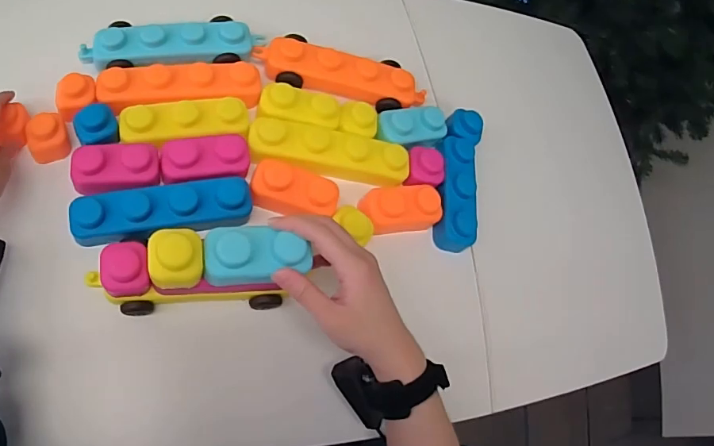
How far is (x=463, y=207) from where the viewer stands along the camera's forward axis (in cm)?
54.1

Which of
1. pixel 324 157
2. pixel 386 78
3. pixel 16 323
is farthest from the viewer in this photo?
pixel 386 78

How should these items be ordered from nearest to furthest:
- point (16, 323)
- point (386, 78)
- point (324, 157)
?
point (16, 323) < point (324, 157) < point (386, 78)

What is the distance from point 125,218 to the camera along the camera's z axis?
1.345ft

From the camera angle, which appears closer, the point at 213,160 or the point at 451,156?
the point at 213,160

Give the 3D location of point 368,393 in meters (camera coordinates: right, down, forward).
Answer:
(0.015, 0.149, 0.418)

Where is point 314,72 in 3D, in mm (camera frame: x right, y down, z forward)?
(-42, -172, 543)

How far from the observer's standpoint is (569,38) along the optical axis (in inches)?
30.95

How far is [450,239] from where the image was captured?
537 millimetres

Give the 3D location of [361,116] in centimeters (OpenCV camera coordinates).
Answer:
(0.8, -11.7, 53.5)

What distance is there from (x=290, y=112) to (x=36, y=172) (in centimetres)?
27.7

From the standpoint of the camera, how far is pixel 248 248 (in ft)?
1.235

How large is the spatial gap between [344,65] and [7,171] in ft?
1.241

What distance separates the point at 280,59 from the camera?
53.3 centimetres

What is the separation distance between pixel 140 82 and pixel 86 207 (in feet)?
0.479

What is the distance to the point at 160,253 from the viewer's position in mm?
350

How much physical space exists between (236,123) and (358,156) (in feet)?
0.432

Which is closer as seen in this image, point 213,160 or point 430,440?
point 430,440

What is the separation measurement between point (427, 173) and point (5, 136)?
0.447m

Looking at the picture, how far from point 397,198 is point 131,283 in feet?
0.916

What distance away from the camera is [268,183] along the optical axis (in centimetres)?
47.2

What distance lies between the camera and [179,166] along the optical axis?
44.9 centimetres

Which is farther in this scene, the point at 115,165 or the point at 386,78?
the point at 386,78
